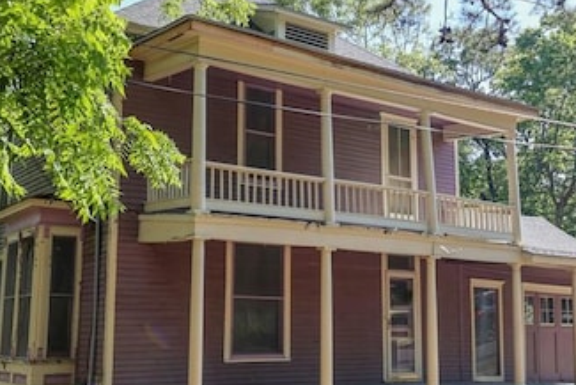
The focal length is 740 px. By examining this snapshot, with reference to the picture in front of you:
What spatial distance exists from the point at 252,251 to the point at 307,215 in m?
1.40

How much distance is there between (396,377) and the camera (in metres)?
14.5

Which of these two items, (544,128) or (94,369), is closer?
(94,369)

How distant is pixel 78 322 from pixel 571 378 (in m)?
11.6

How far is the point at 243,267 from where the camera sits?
1304 cm

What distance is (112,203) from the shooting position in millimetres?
7433

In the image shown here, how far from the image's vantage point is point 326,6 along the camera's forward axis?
1177 inches

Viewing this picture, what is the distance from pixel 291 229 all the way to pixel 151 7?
215 inches

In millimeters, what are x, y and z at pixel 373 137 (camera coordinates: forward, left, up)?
(15373, -1760, 1130)

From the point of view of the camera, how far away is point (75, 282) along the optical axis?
40.5 feet

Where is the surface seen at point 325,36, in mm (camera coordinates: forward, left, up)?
(15160, -758, 3161)

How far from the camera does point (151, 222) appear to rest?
1163cm

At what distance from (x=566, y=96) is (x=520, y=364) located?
16.4 m

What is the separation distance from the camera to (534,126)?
101 feet

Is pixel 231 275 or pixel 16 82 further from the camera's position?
pixel 231 275

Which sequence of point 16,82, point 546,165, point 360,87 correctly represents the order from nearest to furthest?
point 16,82 < point 360,87 < point 546,165

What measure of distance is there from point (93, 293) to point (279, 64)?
15.8ft

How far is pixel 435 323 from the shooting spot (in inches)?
521

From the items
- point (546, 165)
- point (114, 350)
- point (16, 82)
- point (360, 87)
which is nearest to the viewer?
point (16, 82)

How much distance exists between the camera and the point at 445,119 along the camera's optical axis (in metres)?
15.4

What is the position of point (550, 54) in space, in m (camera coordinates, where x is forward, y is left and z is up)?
(28.82, -10.16, 5.34)

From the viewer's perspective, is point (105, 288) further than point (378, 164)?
No

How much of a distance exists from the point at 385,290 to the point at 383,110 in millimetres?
3687
